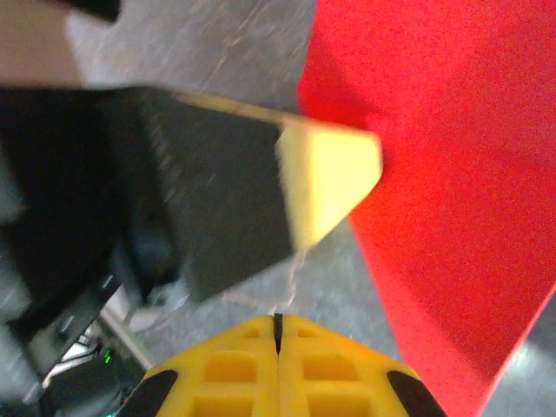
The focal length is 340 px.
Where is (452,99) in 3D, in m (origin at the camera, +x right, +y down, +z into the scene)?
(0.046, -0.029, 0.091)

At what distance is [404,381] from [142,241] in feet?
0.243

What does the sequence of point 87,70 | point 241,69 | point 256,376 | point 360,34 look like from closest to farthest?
point 256,376, point 360,34, point 241,69, point 87,70

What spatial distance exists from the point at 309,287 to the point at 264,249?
0.060 m

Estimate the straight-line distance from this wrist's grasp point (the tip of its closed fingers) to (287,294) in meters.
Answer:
0.061

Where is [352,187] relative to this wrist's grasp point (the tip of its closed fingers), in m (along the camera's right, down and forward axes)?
(0.020, -0.040, 0.004)

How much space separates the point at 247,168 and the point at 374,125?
0.159 ft

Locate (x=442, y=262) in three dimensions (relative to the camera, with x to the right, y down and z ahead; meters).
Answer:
(0.047, 0.017, 0.098)

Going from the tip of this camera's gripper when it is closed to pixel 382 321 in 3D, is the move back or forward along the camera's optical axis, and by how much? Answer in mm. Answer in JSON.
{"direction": "forward", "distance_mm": 26}

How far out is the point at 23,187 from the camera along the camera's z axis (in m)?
0.066

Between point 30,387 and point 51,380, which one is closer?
point 30,387

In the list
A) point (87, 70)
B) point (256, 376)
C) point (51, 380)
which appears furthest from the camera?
point (51, 380)

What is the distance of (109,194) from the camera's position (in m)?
0.091

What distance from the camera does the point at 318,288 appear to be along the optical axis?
0.139 meters

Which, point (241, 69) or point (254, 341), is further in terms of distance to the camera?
point (241, 69)

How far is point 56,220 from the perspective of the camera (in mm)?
75

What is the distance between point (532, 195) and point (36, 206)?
0.365 feet

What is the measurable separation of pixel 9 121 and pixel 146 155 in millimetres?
28

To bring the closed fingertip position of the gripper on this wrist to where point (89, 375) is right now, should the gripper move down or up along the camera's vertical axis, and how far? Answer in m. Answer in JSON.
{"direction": "down", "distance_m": 0.135}

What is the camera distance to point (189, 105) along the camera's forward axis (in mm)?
79

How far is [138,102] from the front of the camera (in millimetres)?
80

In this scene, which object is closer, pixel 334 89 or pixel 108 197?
pixel 108 197

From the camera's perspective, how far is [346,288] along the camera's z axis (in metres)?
0.129

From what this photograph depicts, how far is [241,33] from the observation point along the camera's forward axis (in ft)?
0.485

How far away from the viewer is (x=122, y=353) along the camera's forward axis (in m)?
0.358

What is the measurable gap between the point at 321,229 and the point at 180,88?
0.143 metres

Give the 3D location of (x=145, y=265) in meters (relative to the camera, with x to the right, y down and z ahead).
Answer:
(-0.040, 0.017, 0.099)
